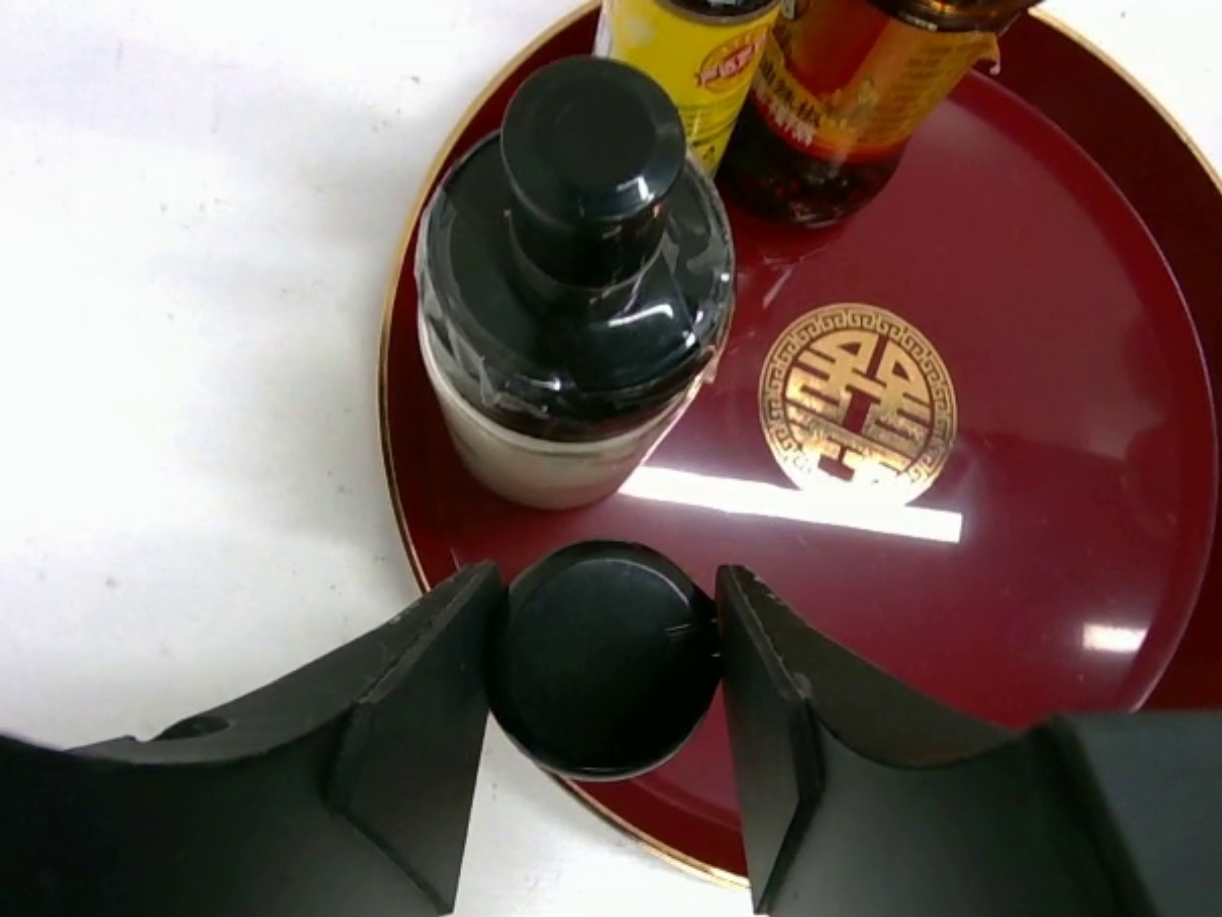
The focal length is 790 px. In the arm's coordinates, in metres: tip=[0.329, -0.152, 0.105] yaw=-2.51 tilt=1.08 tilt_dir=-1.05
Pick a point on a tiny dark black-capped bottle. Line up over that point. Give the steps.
Tiny dark black-capped bottle: pixel (602, 667)
Where the gripper would land: (606, 583)
Error right in the image ~ -0.003 m
Error up in the image ~ -0.015 m
Image right, in the arm's axes = (cos(yaw), sin(yaw)) = (cos(-2.51), sin(-2.51)) = (-0.807, -0.590)
Image up, in the arm's axes = (-sin(yaw), cos(yaw)) = (0.590, -0.807)
Move = error right * image right + error up * image up = -0.003 * (-0.807, -0.590) + (-0.015) * (0.590, -0.807) = (-0.006, 0.014) m
Target = tip + move = (0.329, -0.152) + (-0.006, 0.014) = (0.323, -0.138) m
Distance to move = sqrt((-0.006)**2 + 0.014**2) = 0.015 m
Already lined up (within 0.02 m)? 0.015 < 0.02, so yes
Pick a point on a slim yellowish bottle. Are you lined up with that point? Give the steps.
Slim yellowish bottle: pixel (683, 61)
Where the gripper would land: (606, 583)
Error right in the image ~ 0.016 m
Error up in the image ~ 0.112 m
Image right, in the arm's axes = (cos(yaw), sin(yaw)) = (cos(-2.51), sin(-2.51)) = (-0.807, -0.590)
Image up, in the arm's axes = (-sin(yaw), cos(yaw)) = (0.590, -0.807)
Move = error right * image right + error up * image up = 0.016 * (-0.807, -0.590) + 0.112 * (0.590, -0.807) = (0.053, -0.100) m
Target = tip + move = (0.329, -0.152) + (0.053, -0.100) = (0.382, -0.252) m
Distance to move = sqrt(0.053**2 + (-0.100)**2) = 0.113 m
Lined up (within 0.02 m)? 0.113 >= 0.02, so no
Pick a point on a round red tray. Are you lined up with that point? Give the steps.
Round red tray: pixel (1132, 404)
Where the gripper would land: (606, 583)
Error right in the image ~ 0.203 m
Error up in the image ~ 0.071 m
Image right, in the arm's axes = (cos(yaw), sin(yaw)) = (cos(-2.51), sin(-2.51)) = (-0.807, -0.590)
Image up, in the arm's axes = (-sin(yaw), cos(yaw)) = (0.590, -0.807)
Move = error right * image right + error up * image up = 0.203 * (-0.807, -0.590) + 0.071 * (0.590, -0.807) = (-0.122, -0.177) m
Target = tip + move = (0.329, -0.152) + (-0.122, -0.177) = (0.207, -0.329) m
Distance to move = sqrt((-0.122)**2 + (-0.177)**2) = 0.215 m
Lined up (within 0.02 m)? 0.215 >= 0.02, so no
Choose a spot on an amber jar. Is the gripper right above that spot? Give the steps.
Amber jar: pixel (859, 102)
Where the gripper would land: (606, 583)
Error right in the image ~ 0.069 m
Error up in the image ~ 0.124 m
Image right, in the arm's axes = (cos(yaw), sin(yaw)) = (cos(-2.51), sin(-2.51)) = (-0.807, -0.590)
Image up, in the arm's axes = (-sin(yaw), cos(yaw)) = (0.590, -0.807)
Move = error right * image right + error up * image up = 0.069 * (-0.807, -0.590) + 0.124 * (0.590, -0.807) = (0.017, -0.141) m
Target = tip + move = (0.329, -0.152) + (0.017, -0.141) = (0.346, -0.293) m
Distance to move = sqrt(0.017**2 + (-0.141)**2) = 0.142 m
Lined up (within 0.02 m)? 0.142 >= 0.02, so no
